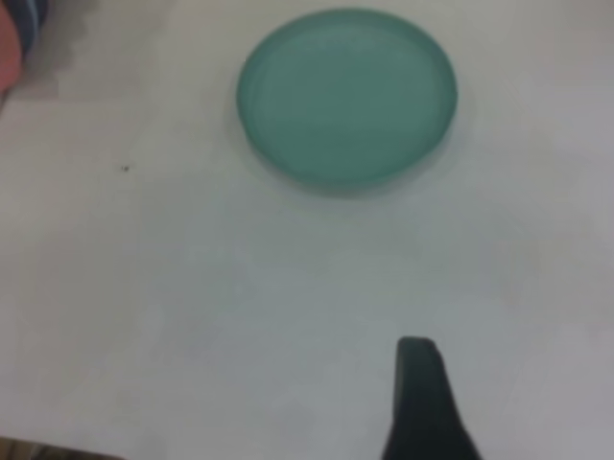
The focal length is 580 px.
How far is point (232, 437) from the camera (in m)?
0.432
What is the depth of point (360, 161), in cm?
51.8
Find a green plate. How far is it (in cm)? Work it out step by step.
Location: (346, 98)
Endpoints: (238, 97), (457, 97)
Apparent span = 457 − 238 = 219 px
Actual span ≈ 20.0 cm
Depth = focal length × actual span / apparent span = 580 × 20.0 / 219 = 53.0 cm
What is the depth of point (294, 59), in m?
0.572
